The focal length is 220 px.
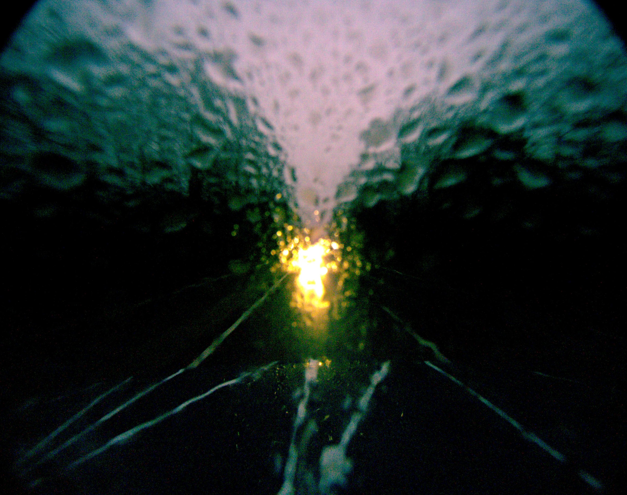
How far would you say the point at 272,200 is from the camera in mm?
40989

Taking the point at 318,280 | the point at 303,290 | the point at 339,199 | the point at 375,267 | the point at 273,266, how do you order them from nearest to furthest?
the point at 303,290
the point at 318,280
the point at 375,267
the point at 273,266
the point at 339,199

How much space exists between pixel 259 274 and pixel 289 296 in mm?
7865

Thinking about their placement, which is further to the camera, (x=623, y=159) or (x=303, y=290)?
(x=623, y=159)

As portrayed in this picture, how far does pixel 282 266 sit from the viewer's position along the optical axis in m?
20.5

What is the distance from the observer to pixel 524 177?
14.1m

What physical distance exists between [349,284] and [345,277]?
1991mm

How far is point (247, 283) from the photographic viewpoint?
11.3 metres

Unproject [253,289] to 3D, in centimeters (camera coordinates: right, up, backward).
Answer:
(-264, -170, -952)

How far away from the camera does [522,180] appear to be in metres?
13.9

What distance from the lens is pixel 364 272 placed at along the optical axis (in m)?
13.0

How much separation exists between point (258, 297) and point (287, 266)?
12.4 m

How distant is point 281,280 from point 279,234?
47.7 meters

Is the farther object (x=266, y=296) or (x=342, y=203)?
(x=342, y=203)

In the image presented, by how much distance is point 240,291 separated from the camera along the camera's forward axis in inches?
366

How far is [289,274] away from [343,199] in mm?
64269

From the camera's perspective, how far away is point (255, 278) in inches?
506

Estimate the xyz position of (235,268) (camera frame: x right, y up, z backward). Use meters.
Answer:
(-10.56, -2.46, -29.43)

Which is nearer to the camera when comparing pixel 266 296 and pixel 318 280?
pixel 266 296

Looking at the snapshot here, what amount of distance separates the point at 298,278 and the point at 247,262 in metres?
23.5

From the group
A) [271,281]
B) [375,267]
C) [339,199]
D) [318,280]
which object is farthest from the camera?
[339,199]

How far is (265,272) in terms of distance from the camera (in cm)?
1566

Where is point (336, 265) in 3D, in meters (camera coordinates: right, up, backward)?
(1.75, -1.28, -17.56)
